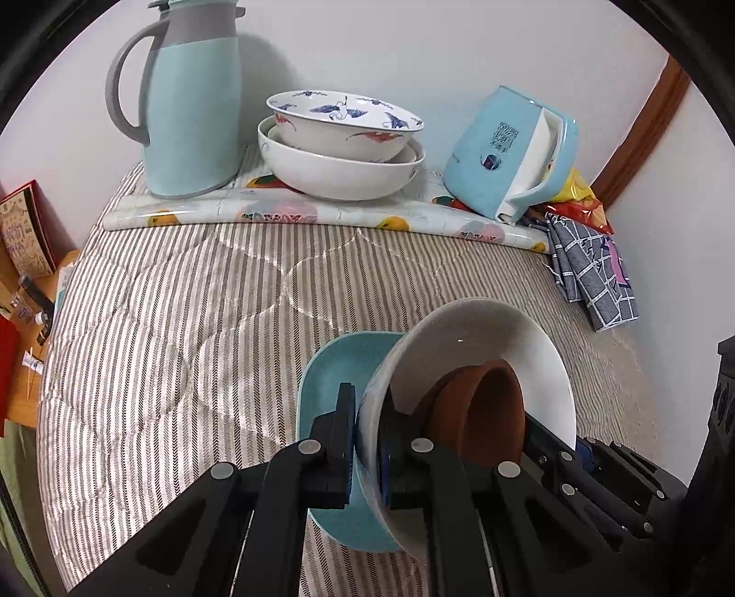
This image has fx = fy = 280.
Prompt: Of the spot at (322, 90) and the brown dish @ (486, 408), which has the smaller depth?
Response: Looks like the brown dish @ (486, 408).

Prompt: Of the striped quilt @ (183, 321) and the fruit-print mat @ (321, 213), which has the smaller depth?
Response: Looks like the striped quilt.

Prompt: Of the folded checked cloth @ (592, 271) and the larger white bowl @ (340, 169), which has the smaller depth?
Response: Looks like the larger white bowl.

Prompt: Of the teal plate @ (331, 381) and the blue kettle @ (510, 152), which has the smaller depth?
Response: Looks like the teal plate.

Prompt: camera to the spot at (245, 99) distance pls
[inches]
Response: 11.1 in.

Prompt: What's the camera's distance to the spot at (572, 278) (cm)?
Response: 33.8 cm.

